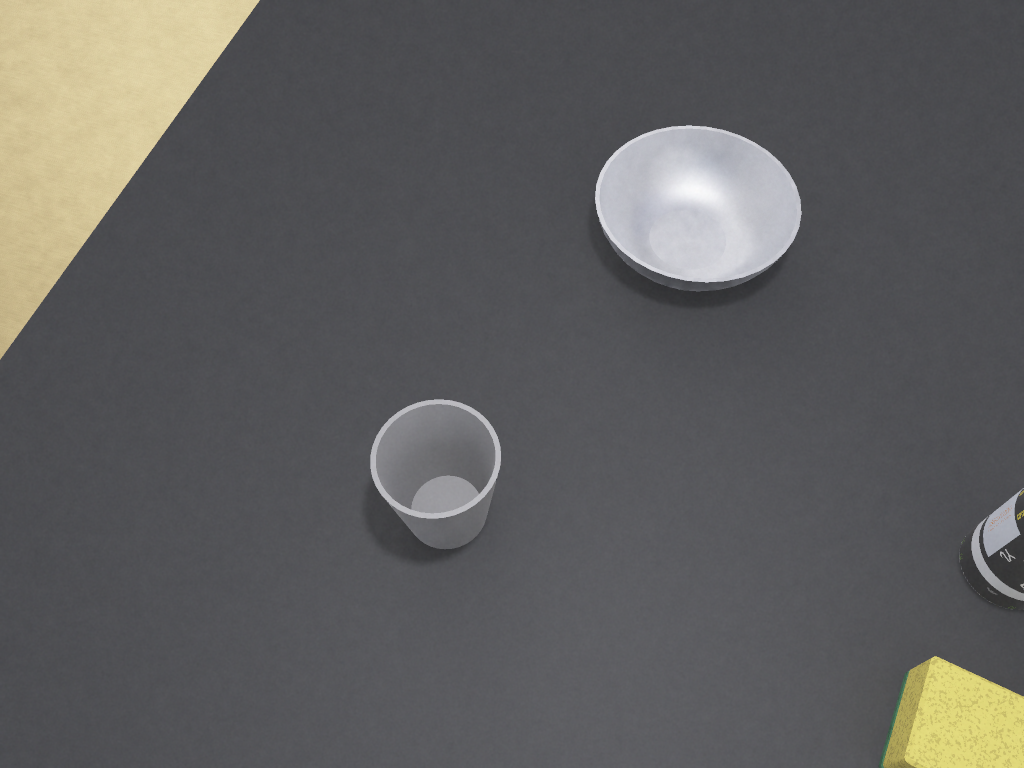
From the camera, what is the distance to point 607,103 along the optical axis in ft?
2.385

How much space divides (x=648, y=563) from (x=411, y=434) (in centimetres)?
16.3

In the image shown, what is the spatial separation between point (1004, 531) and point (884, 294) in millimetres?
209

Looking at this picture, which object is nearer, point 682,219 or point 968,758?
point 968,758

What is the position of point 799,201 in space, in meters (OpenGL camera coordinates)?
(0.200, 0.127, -0.610)

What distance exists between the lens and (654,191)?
0.665 metres

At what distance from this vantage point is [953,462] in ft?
1.845

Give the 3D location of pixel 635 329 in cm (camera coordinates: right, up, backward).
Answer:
(8.7, 3.8, -61.6)

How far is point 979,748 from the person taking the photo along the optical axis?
0.441 metres

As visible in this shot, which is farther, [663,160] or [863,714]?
[663,160]

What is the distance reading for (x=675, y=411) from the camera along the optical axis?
584 mm

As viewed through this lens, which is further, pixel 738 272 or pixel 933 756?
pixel 738 272

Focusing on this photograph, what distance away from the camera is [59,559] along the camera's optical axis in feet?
1.769

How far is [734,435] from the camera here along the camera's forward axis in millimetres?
574

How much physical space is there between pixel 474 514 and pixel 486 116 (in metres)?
0.375

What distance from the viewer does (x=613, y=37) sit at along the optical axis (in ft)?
2.516

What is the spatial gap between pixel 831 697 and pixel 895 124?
46.1 centimetres
